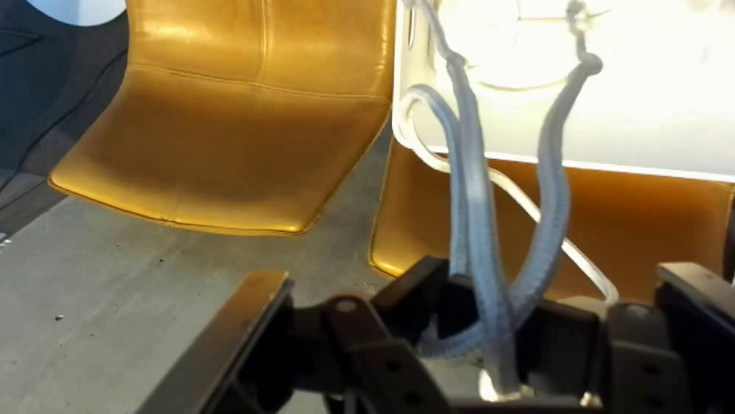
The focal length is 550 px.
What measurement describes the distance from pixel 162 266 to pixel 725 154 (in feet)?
2.16

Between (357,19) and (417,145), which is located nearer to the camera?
(417,145)

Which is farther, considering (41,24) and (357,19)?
(41,24)

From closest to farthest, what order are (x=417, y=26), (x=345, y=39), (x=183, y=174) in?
(x=417, y=26), (x=183, y=174), (x=345, y=39)

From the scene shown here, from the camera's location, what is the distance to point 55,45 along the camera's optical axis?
1.75m

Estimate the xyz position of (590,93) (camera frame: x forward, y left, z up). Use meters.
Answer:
(0.671, -0.264, 0.135)

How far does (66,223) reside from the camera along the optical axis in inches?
30.02

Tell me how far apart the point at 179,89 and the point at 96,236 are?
0.785 ft

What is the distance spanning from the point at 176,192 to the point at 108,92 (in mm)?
1354

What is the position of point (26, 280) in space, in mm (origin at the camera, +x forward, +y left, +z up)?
(671, 434, -94)

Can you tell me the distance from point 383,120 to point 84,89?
1.48 metres

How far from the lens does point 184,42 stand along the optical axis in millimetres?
798

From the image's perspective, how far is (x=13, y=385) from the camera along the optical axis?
1.803ft

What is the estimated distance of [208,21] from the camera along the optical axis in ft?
2.56

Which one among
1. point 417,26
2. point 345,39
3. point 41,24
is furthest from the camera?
point 41,24

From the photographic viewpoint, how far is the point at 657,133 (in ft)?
2.01

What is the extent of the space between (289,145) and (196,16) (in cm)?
25.2

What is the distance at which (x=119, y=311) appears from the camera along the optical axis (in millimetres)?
641

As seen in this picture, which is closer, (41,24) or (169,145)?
(169,145)

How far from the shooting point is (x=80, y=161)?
671mm

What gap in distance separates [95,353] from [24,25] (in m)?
1.61

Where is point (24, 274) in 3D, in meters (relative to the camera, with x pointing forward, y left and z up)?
(0.679, 0.441, -0.087)

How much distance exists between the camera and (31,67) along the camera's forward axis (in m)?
1.82
